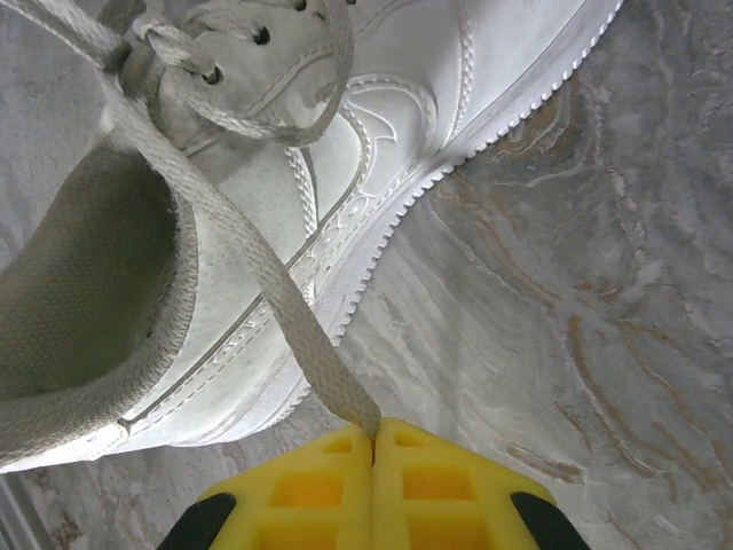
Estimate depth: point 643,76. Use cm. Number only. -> 15.5
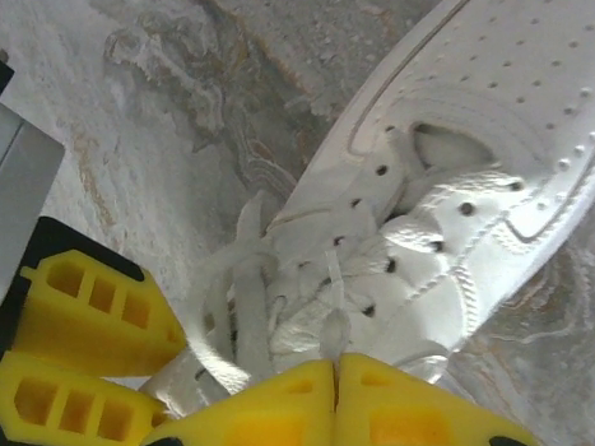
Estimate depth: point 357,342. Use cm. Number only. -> 13.4
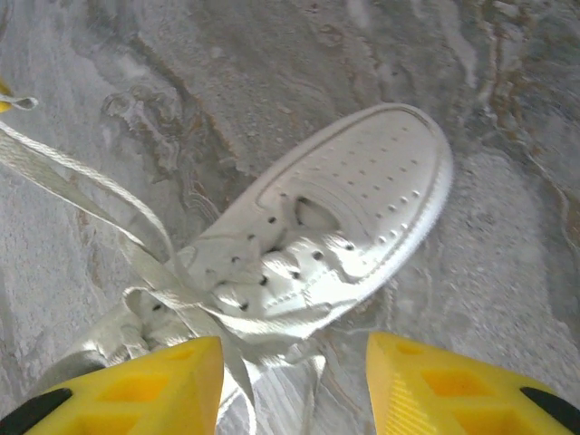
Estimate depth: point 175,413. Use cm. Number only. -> 6.0
